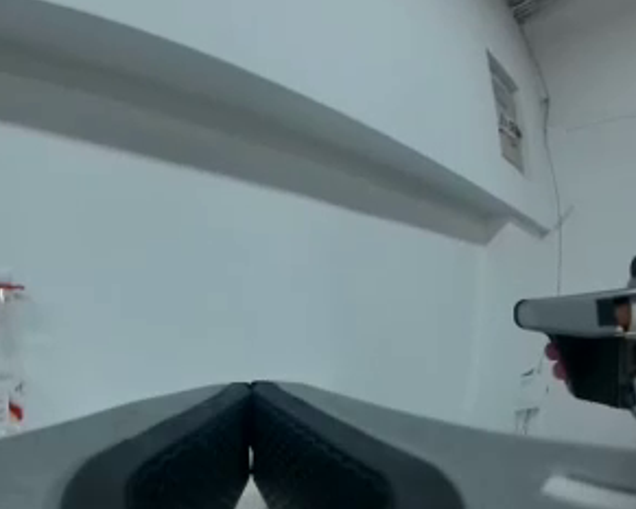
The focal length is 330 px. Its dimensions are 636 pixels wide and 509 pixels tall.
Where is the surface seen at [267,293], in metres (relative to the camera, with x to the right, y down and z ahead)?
(-0.114, 0.092, 0.754)

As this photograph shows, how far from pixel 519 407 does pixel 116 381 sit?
210.0cm

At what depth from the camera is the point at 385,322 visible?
1.03 meters

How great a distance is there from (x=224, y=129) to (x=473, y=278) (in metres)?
1.25

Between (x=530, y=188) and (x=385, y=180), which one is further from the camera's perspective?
(x=530, y=188)

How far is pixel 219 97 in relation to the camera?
63.3cm

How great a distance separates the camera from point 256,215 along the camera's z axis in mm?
737

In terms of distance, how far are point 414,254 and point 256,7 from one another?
0.89 m

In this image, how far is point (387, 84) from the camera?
2.658ft

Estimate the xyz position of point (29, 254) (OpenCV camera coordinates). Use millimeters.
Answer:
(-487, 8, 431)

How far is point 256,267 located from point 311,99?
384 mm

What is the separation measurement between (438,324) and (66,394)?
3.904 ft

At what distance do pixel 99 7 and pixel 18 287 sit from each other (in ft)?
1.57

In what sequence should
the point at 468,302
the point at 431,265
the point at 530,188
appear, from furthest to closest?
the point at 530,188 → the point at 468,302 → the point at 431,265

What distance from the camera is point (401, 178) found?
1100mm

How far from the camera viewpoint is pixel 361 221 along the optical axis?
3.178 ft

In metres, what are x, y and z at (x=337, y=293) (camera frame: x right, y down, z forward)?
(0.054, 0.106, 0.899)

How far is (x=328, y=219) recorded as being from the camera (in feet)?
2.90

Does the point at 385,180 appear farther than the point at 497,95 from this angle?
No

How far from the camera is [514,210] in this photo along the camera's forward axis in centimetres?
143.7

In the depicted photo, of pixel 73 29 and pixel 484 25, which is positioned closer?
pixel 73 29

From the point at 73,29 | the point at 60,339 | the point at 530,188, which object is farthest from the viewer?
the point at 530,188

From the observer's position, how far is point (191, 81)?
0.57 m
